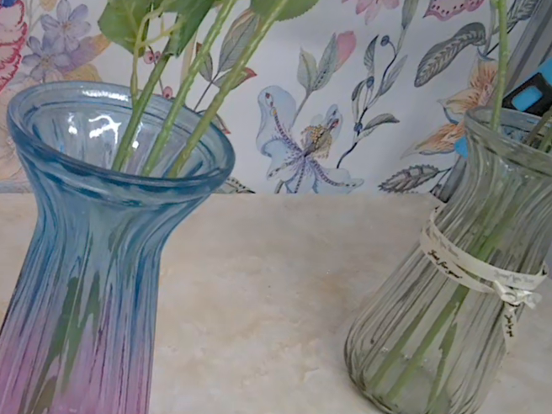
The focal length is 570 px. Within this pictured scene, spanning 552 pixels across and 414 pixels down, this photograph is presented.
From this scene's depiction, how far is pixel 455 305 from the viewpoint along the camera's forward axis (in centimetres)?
45.4

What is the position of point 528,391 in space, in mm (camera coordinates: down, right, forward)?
(154, 205, 588)

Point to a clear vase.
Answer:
(461,289)

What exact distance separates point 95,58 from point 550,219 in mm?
395

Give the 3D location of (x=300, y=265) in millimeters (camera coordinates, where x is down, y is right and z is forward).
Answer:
(58, 19, 639)

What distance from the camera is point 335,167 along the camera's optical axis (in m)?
0.828

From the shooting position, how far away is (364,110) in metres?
0.807

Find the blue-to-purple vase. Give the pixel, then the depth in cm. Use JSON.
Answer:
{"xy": [73, 307], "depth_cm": 24.1}

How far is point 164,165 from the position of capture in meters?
0.270

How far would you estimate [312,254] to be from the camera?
66.5cm

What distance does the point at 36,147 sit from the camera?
0.668 feet

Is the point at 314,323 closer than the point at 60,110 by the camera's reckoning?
No

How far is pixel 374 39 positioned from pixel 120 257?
584mm

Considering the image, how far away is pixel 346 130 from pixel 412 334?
0.379 meters

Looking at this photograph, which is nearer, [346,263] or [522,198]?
[522,198]

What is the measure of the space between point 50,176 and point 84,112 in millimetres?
72

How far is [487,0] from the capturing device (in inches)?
32.65

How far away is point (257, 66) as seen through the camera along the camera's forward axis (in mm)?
677

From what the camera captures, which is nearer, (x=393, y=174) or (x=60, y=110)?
(x=60, y=110)
